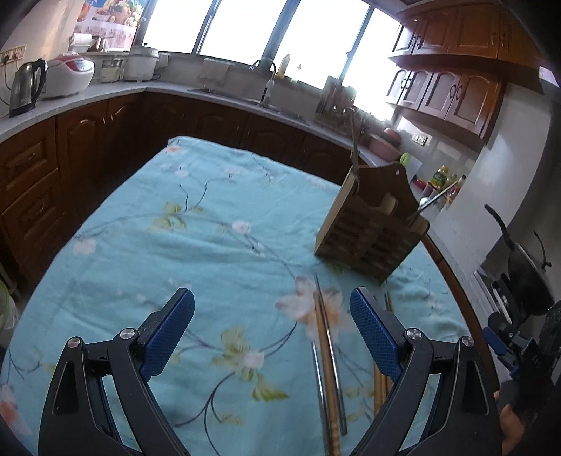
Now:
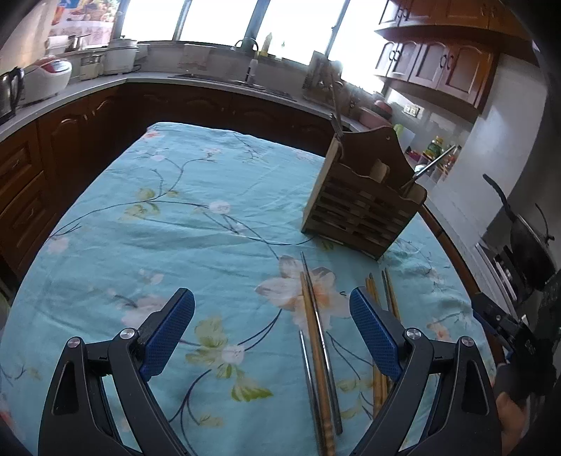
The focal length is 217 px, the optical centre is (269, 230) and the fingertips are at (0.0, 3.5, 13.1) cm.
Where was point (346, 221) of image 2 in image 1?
[355, 247]
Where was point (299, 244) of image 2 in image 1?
[313, 266]
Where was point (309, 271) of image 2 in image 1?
[321, 291]
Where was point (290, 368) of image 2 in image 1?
[303, 374]
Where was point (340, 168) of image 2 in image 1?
[355, 199]
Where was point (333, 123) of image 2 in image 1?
[351, 157]
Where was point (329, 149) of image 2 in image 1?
[345, 182]
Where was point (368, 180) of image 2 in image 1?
[378, 212]
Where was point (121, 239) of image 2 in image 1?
[150, 249]
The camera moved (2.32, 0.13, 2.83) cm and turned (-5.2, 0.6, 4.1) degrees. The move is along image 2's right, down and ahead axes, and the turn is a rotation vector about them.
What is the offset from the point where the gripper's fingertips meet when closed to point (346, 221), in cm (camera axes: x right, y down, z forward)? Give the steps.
Match in image 1: (355, 247)
Lens distortion: small
Without the rotation = (355, 247) rotated by (5.2, -0.6, -4.1) degrees = (353, 221)
Disparity in x = 353 − 346 = 7 px, too small to triangulate
Estimated depth ≈ 29.0 cm
Right of the camera ≈ 10.7 cm
Down from the camera ≈ -1.2 cm
From the fingertips = (right, down, depth) − fingertips = (10.7, -1.2, 29.0) − (0.0, 3.5, 13.1) = (10.7, -4.7, 15.9) cm
Between the fingers? no
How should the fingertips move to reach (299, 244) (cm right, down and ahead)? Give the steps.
Match in image 1: (313, 266)
Lens distortion: small
Without the rotation = (313, 266) rotated by (5.2, -0.6, -4.1) degrees = (312, 243)
Disparity in x = 312 − 299 = 13 px
Pixels from centre = 312 − 269 = 43 px
Depth = (focal length × move right − pixels from centre × move ahead) / disparity = (217 × 2.32 − 43 × 2.83) / 13 = (503.44 − 121.69) / 13 = 381.75 / 13 = 29.4 cm
Right of the camera = (x − centre x) × depth / focal length = (299 − 269) × 29.4 / 217 = 4.1 cm
Down from the camera = (y − centre y) × depth / focal length = (244 − 230) × 29.4 / 217 = 1.9 cm
From the fingertips = (right, down, depth) − fingertips = (4.1, 1.9, 29.4) − (0.0, 3.5, 13.1) = (4.1, -1.6, 16.3) cm
Between the fingers? no
